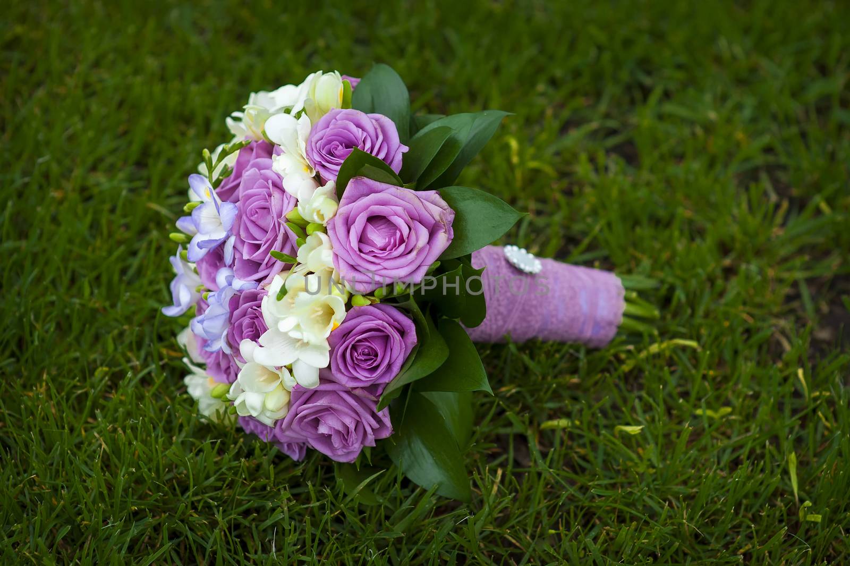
The estimated width of the wedding bouquet is 21.1 cm.
The photo places the green leaf at (428, 449) at a depth of 61.4 cm.
The true width of the purple flower at (387, 233) is 5.9 cm.
The lilac ribbon wrap and the cream colored bloom at (260, 388) differ in depth, and the closer of them is the cream colored bloom.
Measured point to point, the cream colored bloom at (260, 388) and the wedding bouquet at (359, 279) are 7.9 cm apart.
The span of the green leaf at (428, 449) from edge to edge is 3.4 cm.
The longest side of the white freesia flower at (300, 324) is approximately 5.2 cm.
